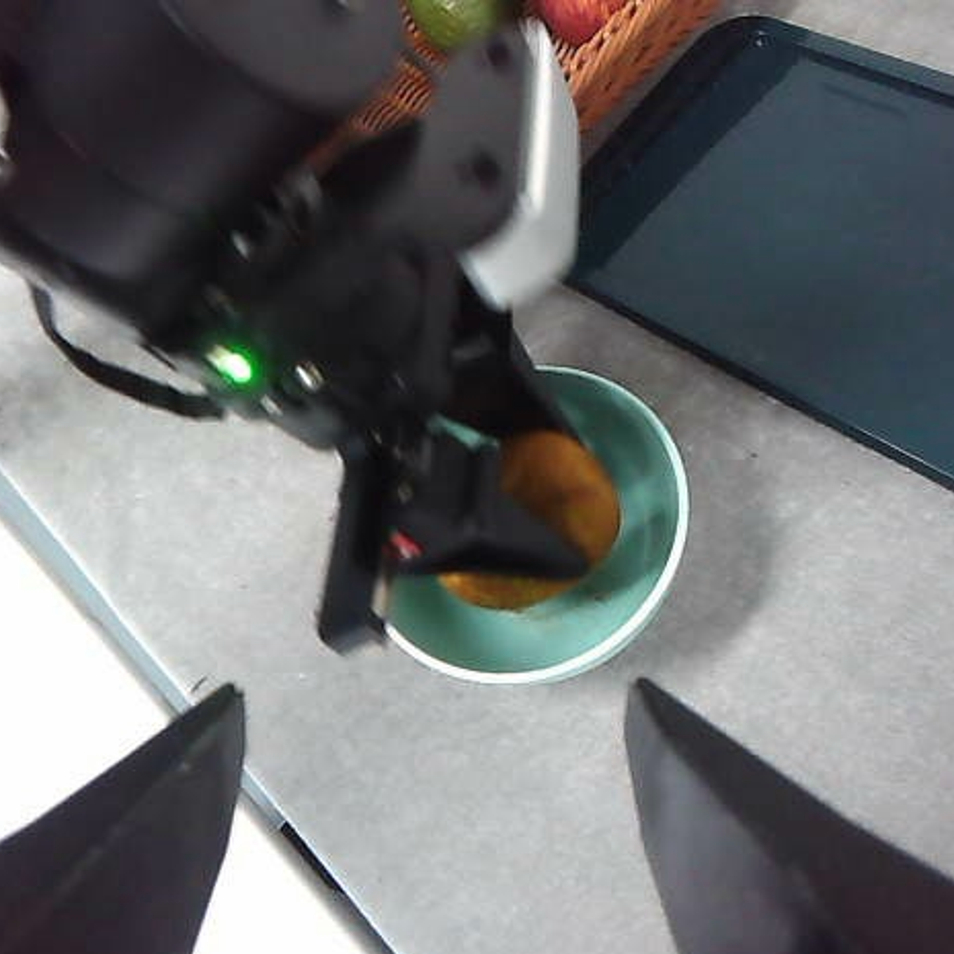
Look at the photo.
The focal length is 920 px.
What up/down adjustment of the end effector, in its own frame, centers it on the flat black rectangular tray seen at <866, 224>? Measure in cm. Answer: 3.5 up
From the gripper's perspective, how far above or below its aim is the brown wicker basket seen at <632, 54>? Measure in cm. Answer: 10.4 up
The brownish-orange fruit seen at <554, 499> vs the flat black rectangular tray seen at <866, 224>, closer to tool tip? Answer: brownish-orange fruit
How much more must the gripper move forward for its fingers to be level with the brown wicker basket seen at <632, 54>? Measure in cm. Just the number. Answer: 36.0
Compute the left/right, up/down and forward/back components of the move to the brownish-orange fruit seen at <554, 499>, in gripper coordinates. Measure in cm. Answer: 3.9 right; 3.8 down; 17.2 forward
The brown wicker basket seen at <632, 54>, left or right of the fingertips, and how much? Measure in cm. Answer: 9.1 right
